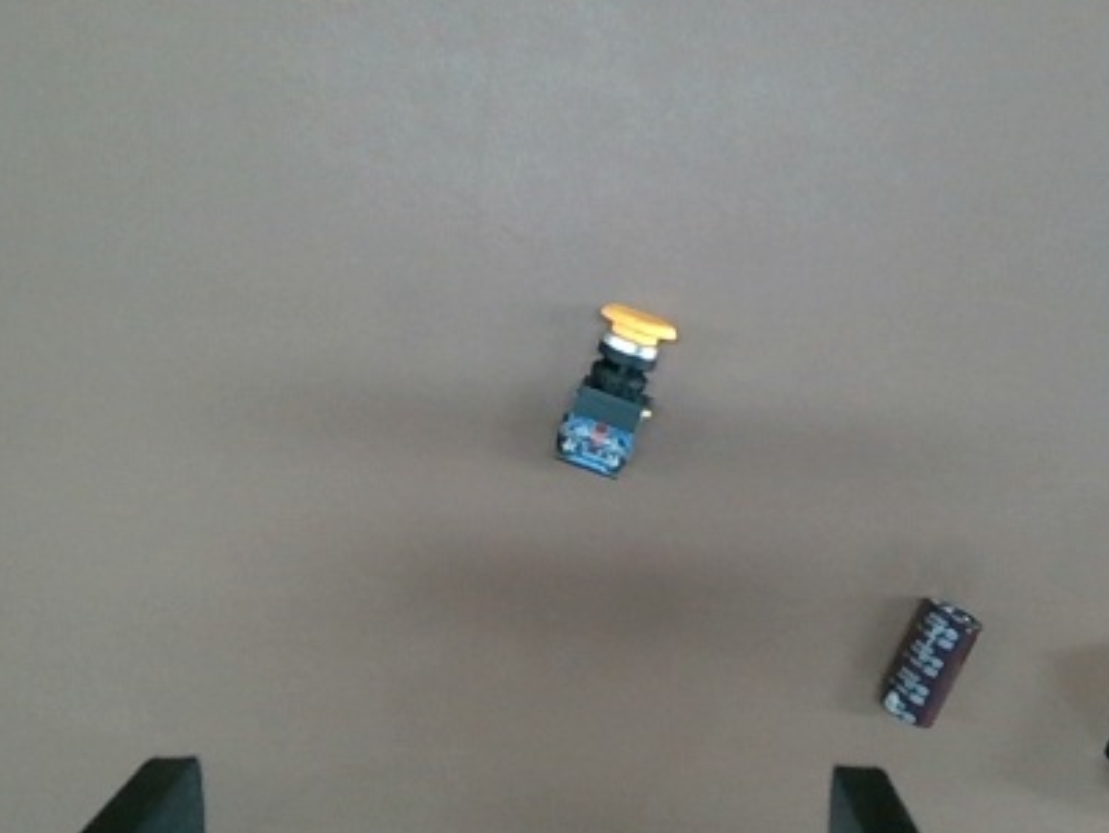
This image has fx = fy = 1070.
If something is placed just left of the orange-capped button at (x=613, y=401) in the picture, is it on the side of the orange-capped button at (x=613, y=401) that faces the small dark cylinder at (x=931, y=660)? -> no
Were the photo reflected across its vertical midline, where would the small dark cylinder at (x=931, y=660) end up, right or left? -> left
